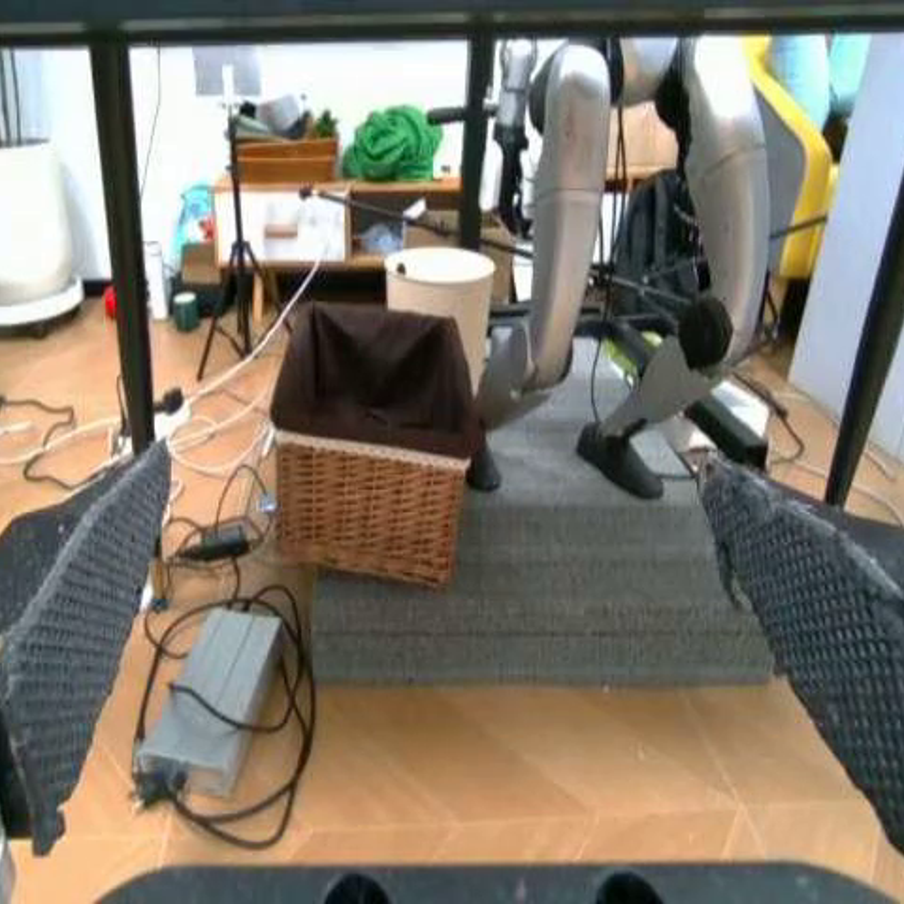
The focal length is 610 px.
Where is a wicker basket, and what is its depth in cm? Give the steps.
Location: (370, 509)
Opposite edges: (280, 497), (457, 522)
Apparent size = √((457 − 280)² + (522 − 497)²) = 179 px
Actual size ≈ 28.3 cm
Distance from the camera = focal length × actual size / apparent size = 610 × 28.3 / 179 = 96.4 cm
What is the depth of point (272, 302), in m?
2.383
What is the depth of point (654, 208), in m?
2.158
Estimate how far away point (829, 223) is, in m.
1.741
